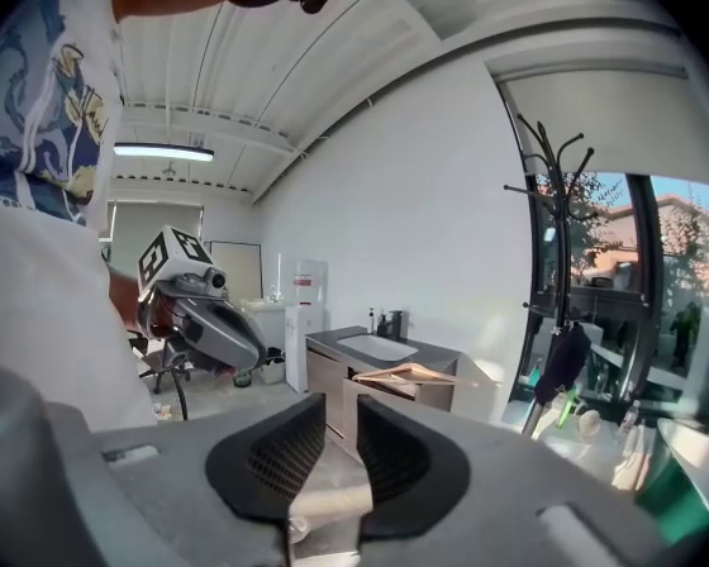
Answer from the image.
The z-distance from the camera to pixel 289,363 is 1.73 m.
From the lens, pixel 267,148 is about 1.95 m away.
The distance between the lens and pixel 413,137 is 1.15 m.
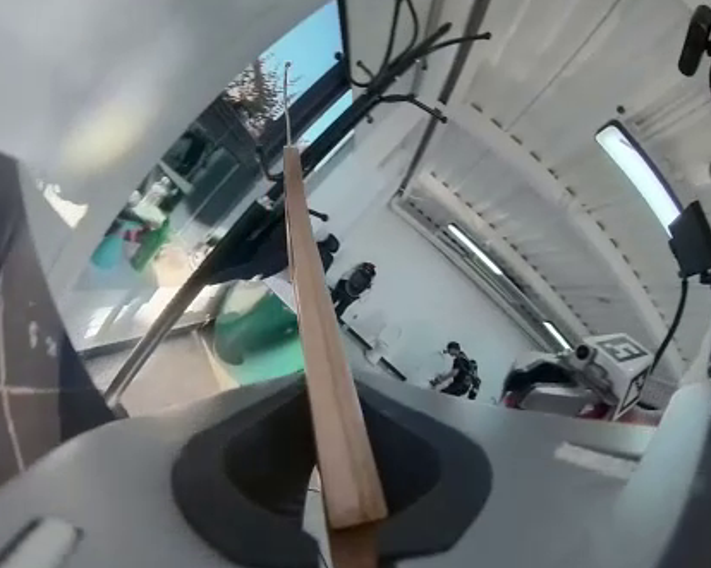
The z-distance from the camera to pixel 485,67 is 1.57 m.
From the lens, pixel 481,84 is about 1.75 m away.
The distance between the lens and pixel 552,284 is 3.60 m.
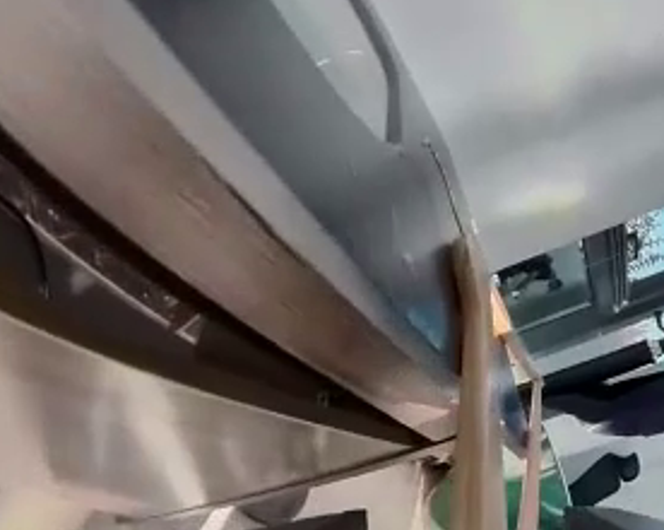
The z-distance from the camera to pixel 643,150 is 0.49 m.
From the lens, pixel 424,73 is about 0.49 m away.
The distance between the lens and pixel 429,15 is 0.44 m.
